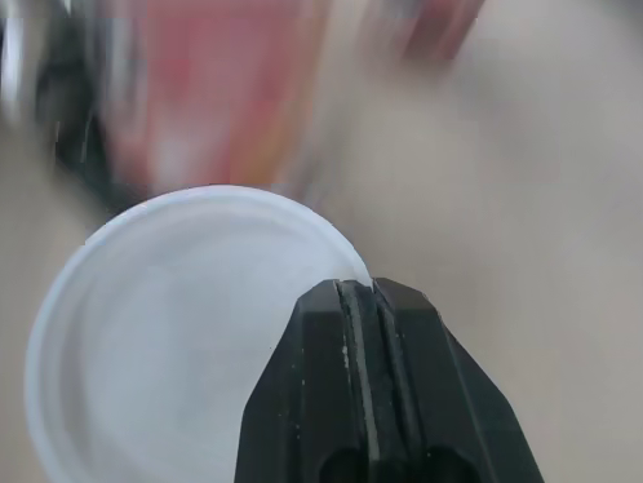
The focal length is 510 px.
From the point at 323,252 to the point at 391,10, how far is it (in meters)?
0.24

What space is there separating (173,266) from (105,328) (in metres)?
0.02

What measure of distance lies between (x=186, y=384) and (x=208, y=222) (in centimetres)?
3.2

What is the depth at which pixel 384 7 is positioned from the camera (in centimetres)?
29.7

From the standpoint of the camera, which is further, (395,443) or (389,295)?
(389,295)

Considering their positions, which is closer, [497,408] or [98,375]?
[497,408]

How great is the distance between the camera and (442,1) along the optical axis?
0.28 m

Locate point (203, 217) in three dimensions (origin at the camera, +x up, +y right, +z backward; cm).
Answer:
(0.5, -2.3, -9.8)

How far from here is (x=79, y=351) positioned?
9.5cm

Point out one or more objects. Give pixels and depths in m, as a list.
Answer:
- translucent round plastic lid (158, 350): 0.100 m

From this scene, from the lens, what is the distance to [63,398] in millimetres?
91

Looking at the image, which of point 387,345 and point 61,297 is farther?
point 61,297

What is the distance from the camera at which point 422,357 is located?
6.7cm

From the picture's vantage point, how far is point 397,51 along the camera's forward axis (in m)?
0.31

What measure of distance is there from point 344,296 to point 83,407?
0.175 ft

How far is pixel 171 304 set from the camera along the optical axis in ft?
0.33

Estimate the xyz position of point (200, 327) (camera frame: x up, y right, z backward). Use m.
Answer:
(-0.017, -0.024, -0.102)

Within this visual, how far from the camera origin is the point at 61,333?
92mm
